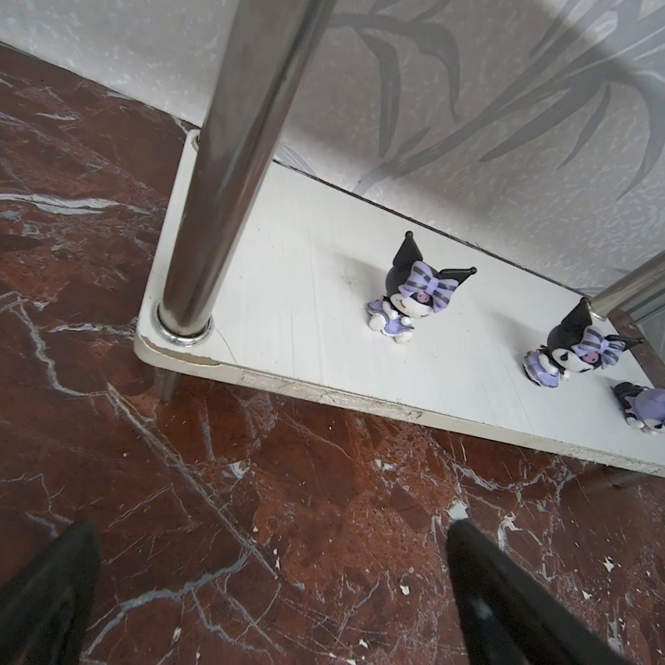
<question>If detections are sorted by top-left-origin y in descending order, which comes first, the dark figurine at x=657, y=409 or the striped bow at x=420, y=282?</question>
<answer>the dark figurine</answer>
<question>Poking the striped bow so it drifts away from the dark figurine: right or left side, as the camera sees it?</question>
<answer>right</answer>
<question>Would the dark figurine have to move leftward in the image to sit directly above or below the striped bow?</question>
<answer>yes</answer>
